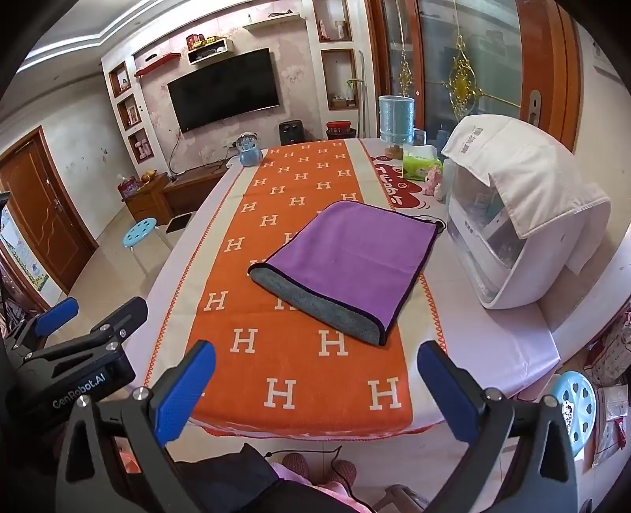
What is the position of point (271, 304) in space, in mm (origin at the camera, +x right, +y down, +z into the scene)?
(-83, 61, 436)

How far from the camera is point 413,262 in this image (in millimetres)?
457

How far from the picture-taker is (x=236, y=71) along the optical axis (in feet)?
5.22

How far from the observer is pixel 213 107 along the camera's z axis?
1.84 metres

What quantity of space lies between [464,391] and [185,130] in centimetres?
285.7

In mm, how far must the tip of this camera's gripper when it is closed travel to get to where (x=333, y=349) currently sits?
247

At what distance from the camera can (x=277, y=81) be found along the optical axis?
1.75m

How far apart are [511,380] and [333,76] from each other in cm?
246.1

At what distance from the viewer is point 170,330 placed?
416 millimetres

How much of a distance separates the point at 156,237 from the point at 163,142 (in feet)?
3.70

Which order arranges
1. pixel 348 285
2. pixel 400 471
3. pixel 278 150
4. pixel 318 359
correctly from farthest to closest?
pixel 278 150, pixel 400 471, pixel 348 285, pixel 318 359

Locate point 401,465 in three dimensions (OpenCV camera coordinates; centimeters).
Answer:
(35.8, 81.7, 72.3)

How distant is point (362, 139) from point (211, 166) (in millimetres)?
1868

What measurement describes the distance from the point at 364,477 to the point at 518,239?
1010mm

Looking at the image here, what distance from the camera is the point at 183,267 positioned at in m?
0.55

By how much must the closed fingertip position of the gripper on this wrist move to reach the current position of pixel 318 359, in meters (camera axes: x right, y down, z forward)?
(0.002, 0.097, 0.222)

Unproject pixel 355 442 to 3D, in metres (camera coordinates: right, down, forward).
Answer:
(0.167, 0.729, 0.830)

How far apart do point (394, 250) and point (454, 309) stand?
0.584 ft

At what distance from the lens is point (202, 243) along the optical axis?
604 millimetres

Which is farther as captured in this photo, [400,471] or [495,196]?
[400,471]

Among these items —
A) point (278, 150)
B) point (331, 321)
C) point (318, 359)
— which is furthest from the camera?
point (278, 150)

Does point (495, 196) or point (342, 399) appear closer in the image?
point (342, 399)

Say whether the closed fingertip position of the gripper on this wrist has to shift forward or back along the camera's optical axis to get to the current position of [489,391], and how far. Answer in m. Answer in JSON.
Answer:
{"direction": "back", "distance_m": 0.064}

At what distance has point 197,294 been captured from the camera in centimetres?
47.6

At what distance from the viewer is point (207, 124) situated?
6.462ft

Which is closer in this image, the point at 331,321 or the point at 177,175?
the point at 331,321

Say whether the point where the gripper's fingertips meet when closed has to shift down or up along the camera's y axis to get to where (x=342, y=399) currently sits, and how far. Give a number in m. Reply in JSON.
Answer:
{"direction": "down", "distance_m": 0.141}
